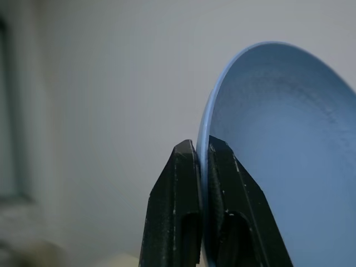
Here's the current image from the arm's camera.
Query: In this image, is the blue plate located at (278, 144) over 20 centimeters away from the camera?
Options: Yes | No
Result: No
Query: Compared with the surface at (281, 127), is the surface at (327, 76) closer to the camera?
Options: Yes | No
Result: No
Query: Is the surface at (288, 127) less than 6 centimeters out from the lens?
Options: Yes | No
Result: No
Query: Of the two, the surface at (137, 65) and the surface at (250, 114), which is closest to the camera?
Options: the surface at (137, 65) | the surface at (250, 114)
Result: the surface at (250, 114)
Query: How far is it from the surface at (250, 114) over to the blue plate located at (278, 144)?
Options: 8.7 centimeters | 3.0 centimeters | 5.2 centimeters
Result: 3.0 centimeters
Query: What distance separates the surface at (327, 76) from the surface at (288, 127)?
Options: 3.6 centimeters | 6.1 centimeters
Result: 6.1 centimeters
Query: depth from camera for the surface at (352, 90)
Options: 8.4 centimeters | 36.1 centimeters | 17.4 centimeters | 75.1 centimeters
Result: 17.4 centimeters
